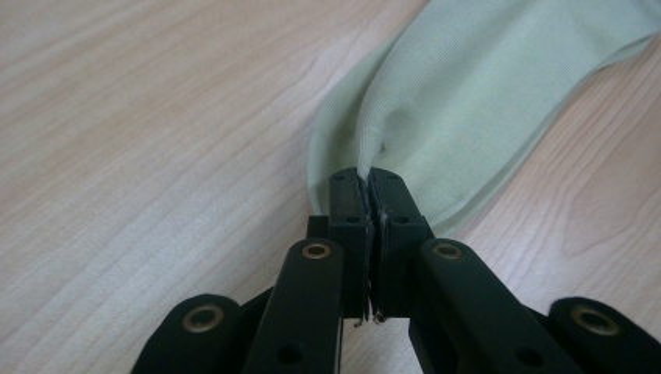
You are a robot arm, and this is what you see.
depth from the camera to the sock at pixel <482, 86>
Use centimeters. 13.5
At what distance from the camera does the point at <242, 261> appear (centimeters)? 12.4
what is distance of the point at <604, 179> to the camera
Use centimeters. 13.9
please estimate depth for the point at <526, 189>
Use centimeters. 13.7
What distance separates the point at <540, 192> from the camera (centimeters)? 13.6
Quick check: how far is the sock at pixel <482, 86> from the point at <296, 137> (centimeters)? 7.8
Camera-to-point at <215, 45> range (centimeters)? 15.3
